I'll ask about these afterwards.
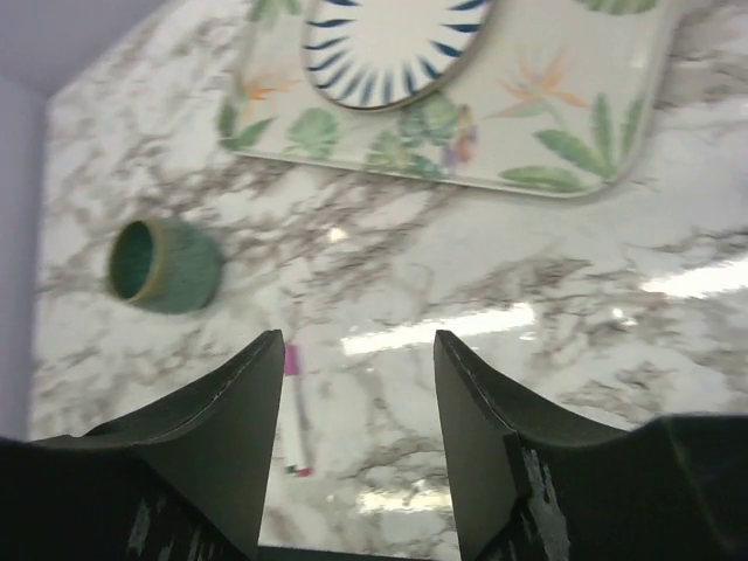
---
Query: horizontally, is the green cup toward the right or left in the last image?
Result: Left
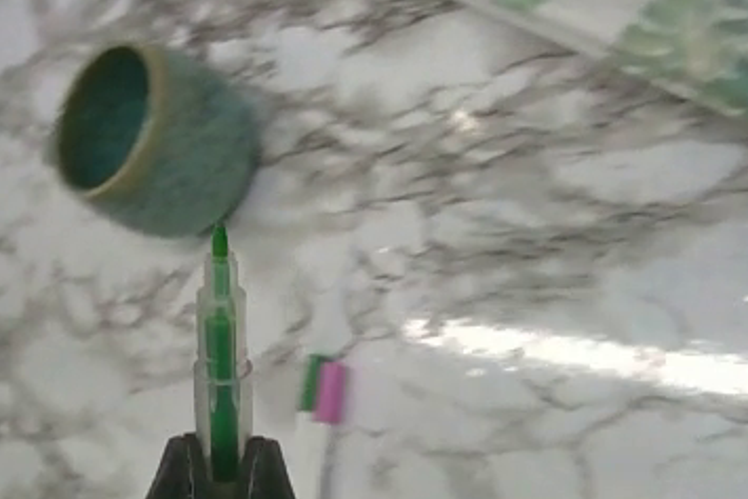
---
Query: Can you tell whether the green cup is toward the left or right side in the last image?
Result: Left
